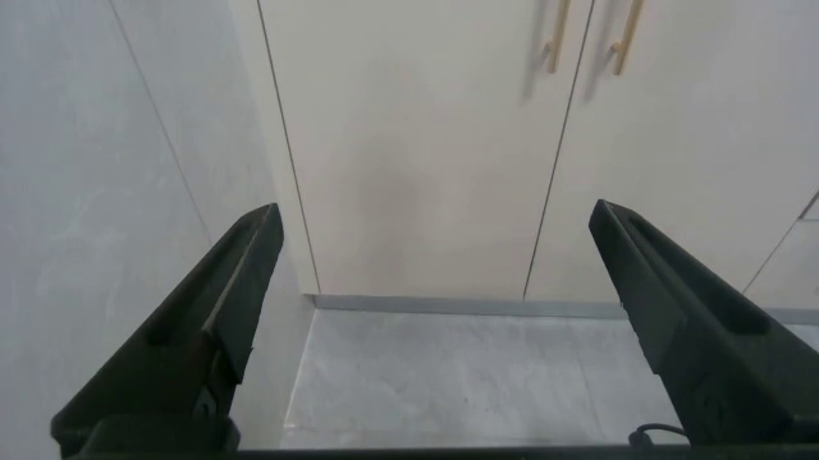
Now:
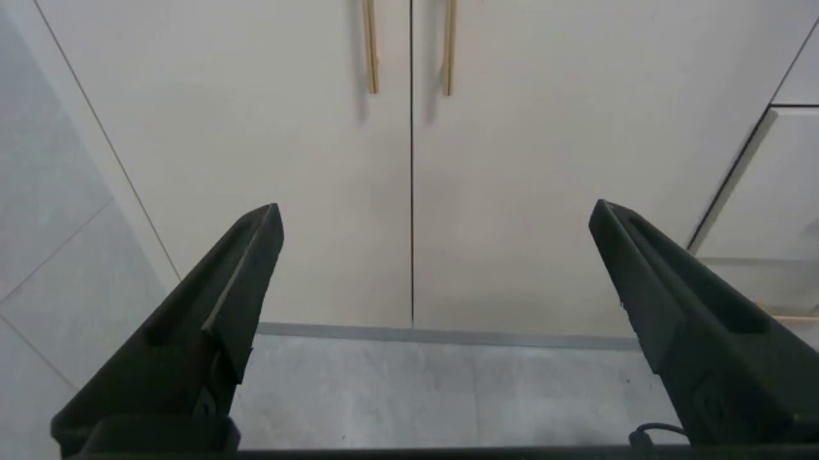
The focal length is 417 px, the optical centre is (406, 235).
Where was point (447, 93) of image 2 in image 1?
[616, 73]
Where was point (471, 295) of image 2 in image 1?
[584, 268]
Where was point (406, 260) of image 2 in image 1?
[534, 232]
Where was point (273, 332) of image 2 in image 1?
[374, 307]
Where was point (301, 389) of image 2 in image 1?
[415, 359]
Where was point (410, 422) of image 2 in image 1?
[524, 387]
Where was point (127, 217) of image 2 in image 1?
[283, 191]
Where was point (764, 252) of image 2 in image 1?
out of view
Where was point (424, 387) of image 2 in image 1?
[530, 356]
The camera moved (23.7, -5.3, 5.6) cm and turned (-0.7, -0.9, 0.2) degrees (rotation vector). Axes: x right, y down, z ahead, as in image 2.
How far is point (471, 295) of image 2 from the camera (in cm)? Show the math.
In image 1: (584, 268)
Lens distortion: small
Without the rotation = (584, 268) rotated by (0.7, 0.9, -0.2) degrees = (592, 262)
Parallax in x = 592 - 471 = 121 px
Pixels from centre = 592 - 406 = 186 px
Depth = (focal length · move right - pixels from centre · move ahead) / parallax = (417 · 23.7 - 186 · 5.6) / 121 = (9882.9 - 1041.6) / 121 = 8841.3 / 121 = 73.1 cm
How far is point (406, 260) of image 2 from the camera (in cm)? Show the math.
In image 1: (534, 232)
Lens distortion: small
Without the rotation = (534, 232) rotated by (0.7, 0.9, -0.2) degrees = (541, 226)
Parallax in x = 541 - 406 = 135 px
Pixels from centre = 541 - 406 = 135 px
Depth = (focal length · move right - pixels from centre · move ahead) / parallax = (417 · 23.7 - 135 · 5.6) / 135 = (9882.9 - 756) / 135 = 9126.9 / 135 = 67.6 cm
